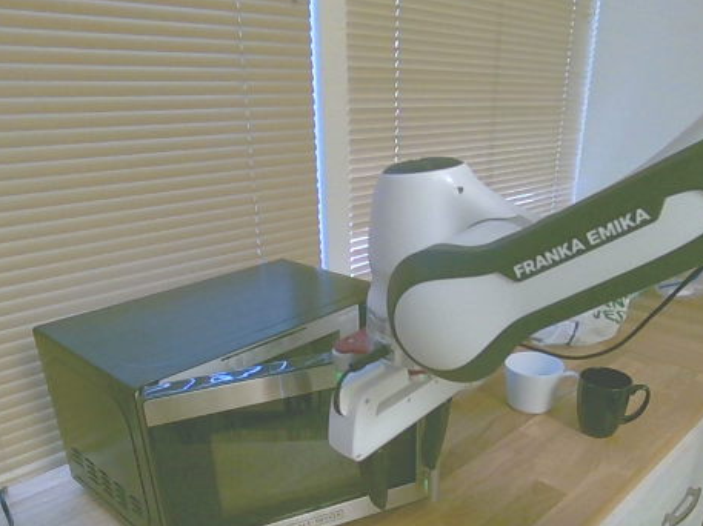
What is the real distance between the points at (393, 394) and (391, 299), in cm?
15.4
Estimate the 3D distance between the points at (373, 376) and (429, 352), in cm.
13.7
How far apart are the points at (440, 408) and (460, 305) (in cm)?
28.1
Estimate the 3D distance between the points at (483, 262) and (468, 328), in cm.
4.4
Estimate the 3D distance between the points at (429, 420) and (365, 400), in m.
0.158
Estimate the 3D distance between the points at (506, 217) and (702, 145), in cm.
17.4
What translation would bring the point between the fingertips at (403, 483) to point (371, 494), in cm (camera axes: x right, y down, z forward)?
-3.5, 0.3, -3.8
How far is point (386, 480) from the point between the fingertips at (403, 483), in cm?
5.9
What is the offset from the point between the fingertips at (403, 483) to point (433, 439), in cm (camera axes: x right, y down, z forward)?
3.3, -4.9, 0.2
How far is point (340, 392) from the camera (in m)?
0.535
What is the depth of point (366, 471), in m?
0.629
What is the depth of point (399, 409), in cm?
58.9
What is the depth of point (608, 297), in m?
0.367
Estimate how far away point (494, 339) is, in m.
0.404
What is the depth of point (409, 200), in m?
0.492
